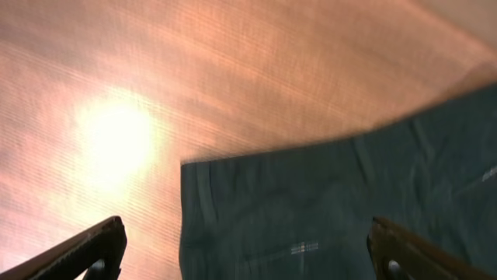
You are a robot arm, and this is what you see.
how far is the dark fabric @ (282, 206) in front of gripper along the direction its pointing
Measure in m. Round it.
0.12 metres ahead.
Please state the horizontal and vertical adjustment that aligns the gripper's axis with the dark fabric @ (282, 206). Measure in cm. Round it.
Move 3 centimetres right and 9 centimetres down.
